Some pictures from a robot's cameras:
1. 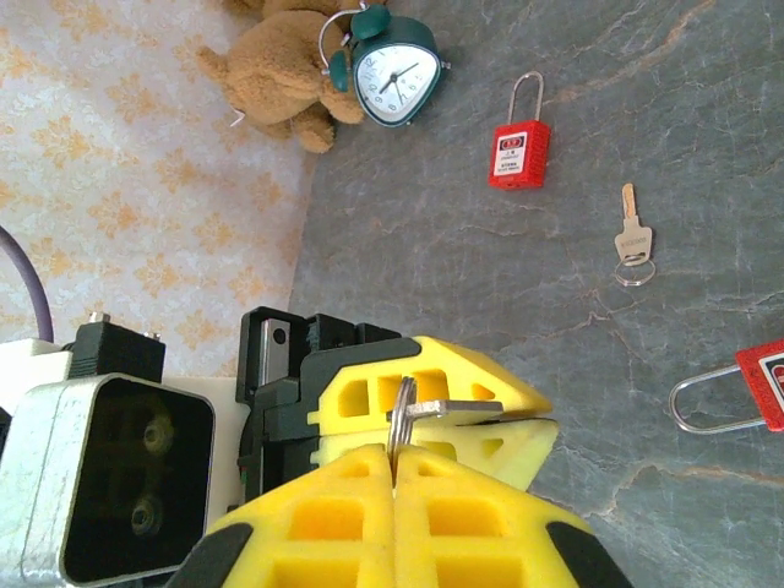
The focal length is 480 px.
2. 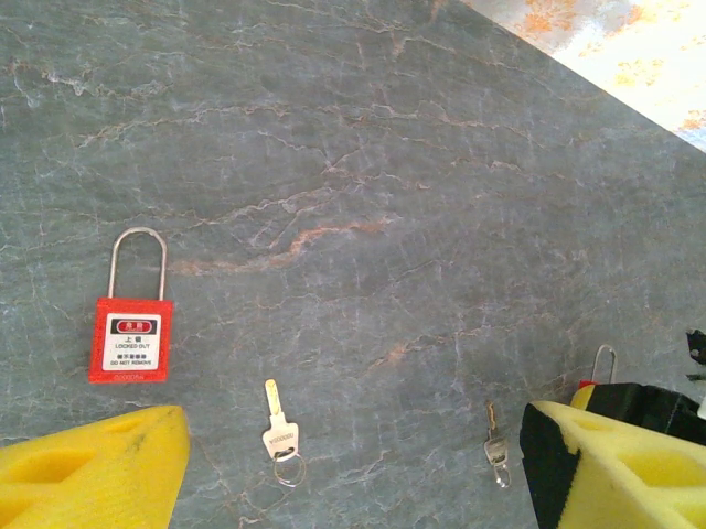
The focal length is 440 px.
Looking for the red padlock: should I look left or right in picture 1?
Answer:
right
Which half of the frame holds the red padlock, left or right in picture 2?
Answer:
left
